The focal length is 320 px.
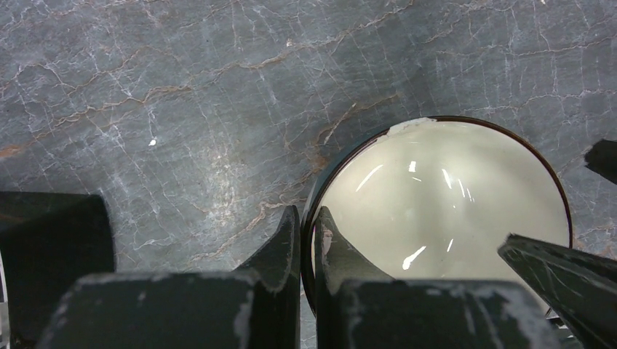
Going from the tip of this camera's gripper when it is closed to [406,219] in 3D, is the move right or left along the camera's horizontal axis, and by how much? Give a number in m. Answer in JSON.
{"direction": "right", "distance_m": 0.051}

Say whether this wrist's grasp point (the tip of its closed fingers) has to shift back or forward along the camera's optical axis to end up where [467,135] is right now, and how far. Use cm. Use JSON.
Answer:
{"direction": "back", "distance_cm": 2.2}

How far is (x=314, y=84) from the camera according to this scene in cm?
20.1

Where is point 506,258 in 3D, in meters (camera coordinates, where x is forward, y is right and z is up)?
(0.121, 0.075, -0.032)

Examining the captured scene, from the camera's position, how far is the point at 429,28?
0.202 m

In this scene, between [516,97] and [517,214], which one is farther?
[516,97]

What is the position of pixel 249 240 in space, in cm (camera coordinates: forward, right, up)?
(20.9, -4.3, -4.3)

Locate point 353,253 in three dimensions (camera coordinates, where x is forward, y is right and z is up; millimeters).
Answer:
(90, 12, -22)

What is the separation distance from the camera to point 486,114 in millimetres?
210

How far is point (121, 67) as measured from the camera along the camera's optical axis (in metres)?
0.192

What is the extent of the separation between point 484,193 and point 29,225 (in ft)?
0.719

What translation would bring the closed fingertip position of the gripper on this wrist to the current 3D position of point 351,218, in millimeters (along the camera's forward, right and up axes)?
(13, 21, -4)

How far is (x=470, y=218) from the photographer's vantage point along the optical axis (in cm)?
15.4

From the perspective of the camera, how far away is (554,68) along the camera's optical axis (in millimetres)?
210

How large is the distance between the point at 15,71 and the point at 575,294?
295 millimetres

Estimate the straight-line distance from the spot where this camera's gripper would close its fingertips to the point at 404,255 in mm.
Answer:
58

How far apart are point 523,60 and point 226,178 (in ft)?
0.695

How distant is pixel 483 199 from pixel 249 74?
0.493 ft

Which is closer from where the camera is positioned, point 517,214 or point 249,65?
point 517,214

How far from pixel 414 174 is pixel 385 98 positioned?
0.227ft

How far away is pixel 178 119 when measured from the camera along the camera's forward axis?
0.648 feet

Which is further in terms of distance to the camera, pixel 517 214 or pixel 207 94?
pixel 207 94

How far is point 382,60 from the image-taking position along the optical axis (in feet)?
0.662

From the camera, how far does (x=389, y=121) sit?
8.13 inches

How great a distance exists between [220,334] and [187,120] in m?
0.188
